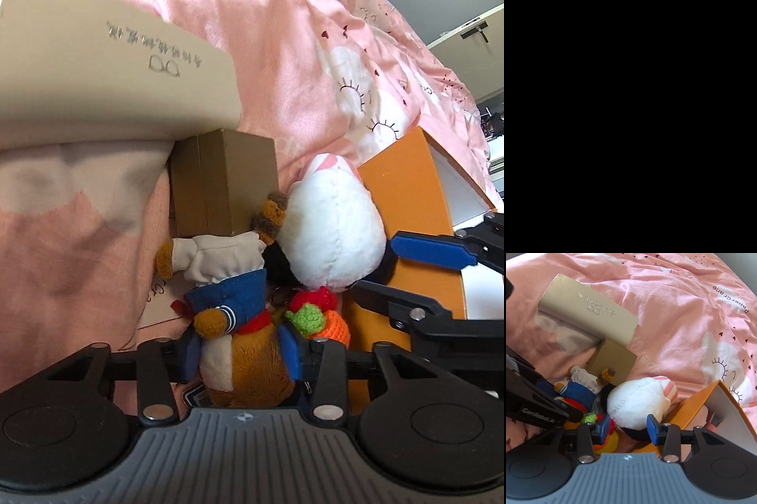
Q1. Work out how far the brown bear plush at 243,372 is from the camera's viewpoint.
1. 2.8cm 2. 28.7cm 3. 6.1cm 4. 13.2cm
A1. 4

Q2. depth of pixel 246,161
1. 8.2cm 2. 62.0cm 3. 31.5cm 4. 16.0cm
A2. 4

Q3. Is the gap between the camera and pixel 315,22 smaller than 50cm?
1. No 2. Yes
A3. 2

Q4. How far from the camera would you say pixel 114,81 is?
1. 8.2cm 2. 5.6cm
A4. 1

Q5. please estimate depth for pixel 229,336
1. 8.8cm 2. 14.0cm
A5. 2

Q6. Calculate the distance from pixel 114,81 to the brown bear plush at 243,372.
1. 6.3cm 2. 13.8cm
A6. 2

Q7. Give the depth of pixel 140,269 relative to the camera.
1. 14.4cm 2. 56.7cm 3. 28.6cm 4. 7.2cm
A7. 1

